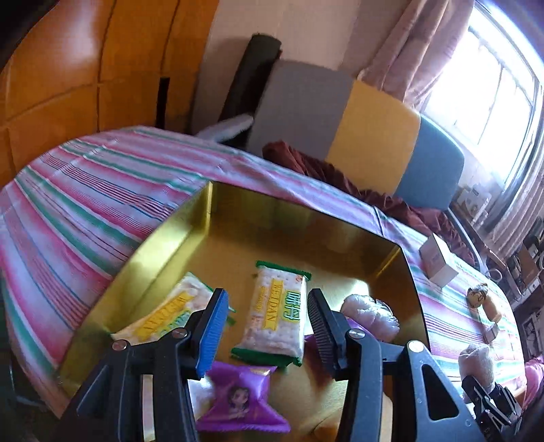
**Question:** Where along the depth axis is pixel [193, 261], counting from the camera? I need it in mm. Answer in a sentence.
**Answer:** It's about 215 mm away.

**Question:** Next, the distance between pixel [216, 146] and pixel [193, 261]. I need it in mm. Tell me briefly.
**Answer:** About 348 mm, straight-line.

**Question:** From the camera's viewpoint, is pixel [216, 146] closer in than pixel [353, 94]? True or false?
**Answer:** True

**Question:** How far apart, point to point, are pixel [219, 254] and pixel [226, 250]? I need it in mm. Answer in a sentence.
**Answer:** They're about 11 mm apart.

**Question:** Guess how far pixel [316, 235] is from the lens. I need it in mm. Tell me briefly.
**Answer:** 271 mm or so.

